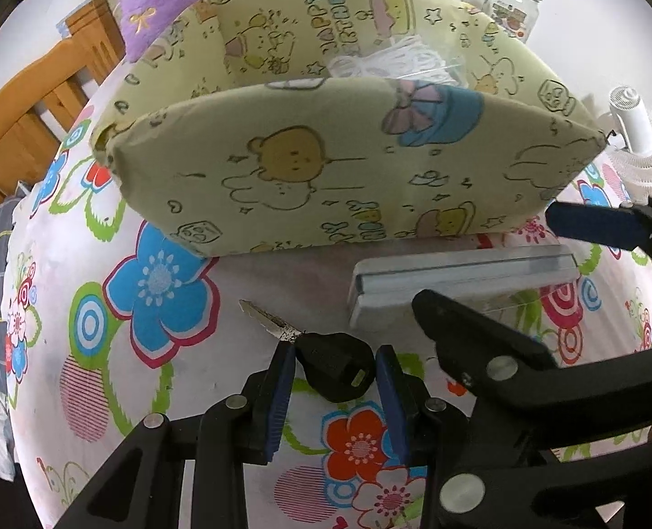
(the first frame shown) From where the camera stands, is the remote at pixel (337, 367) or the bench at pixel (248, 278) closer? That would be the remote.
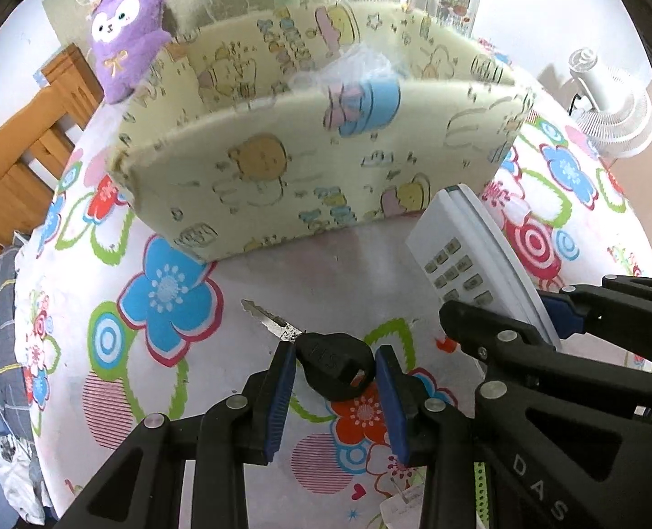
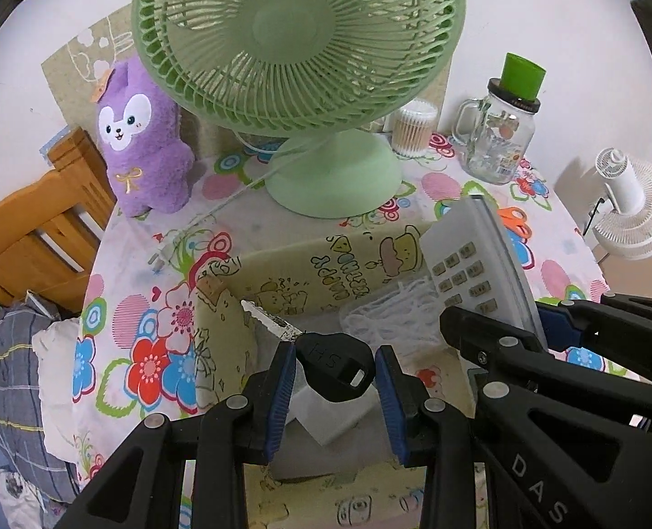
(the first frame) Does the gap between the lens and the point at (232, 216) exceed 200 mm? No.
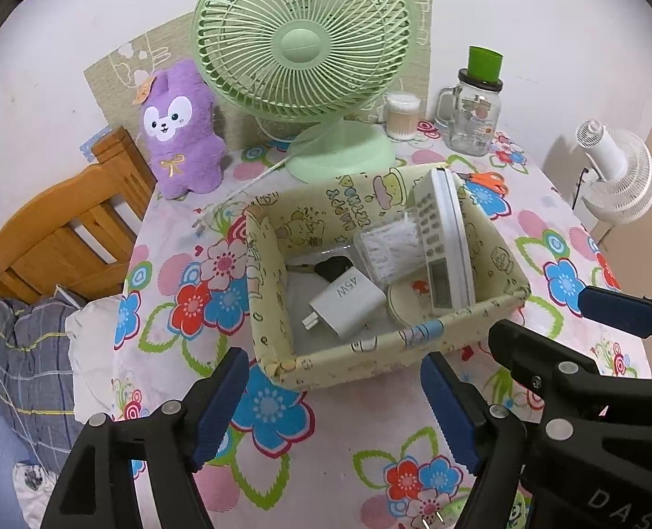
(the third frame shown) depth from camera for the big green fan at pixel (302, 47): It's 119 mm away.
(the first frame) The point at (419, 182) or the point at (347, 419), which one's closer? The point at (419, 182) sits closer.
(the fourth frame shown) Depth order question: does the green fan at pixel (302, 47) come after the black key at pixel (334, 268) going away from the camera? No.
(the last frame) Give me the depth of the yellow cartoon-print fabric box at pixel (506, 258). Roughly 180 mm from the viewpoint.
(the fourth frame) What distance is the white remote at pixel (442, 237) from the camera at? Somewhere near 201 mm.
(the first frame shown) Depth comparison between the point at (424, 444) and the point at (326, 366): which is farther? The point at (326, 366) is the more distant one.
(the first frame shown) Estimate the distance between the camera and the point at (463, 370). It's roughly 58 mm from the lens.
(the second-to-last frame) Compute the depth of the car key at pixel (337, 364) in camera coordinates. Depth: 115 mm.
